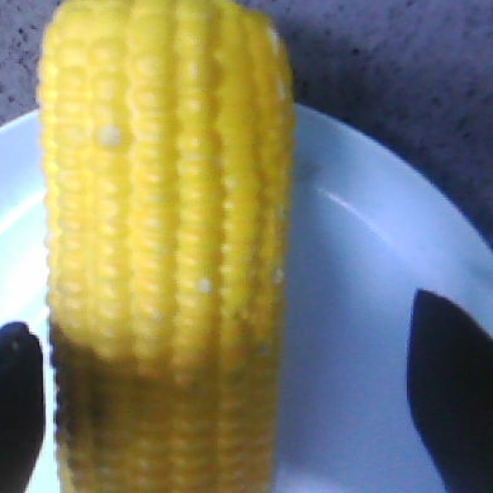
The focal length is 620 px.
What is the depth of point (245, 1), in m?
0.17
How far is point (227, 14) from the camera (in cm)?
11.3
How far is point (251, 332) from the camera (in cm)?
11.6
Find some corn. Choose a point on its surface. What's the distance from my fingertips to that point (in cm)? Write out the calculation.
Where the fingertips would meet: at (233, 363), depth ~ 11.7 cm
Corn: at (166, 83), depth ~ 10.6 cm
Forward = object depth - fingertip depth = 10.6 - 11.7 = -1.1 cm
Right of the fingertips ~ -1.2 cm
Down from the fingertips ~ -5.0 cm
Straight-line distance = sqrt(forward**2 + right**2 + down**2) = sqrt((-1.1)**2 + (-1.2)**2 + (-5.0)**2) = 5.3 cm
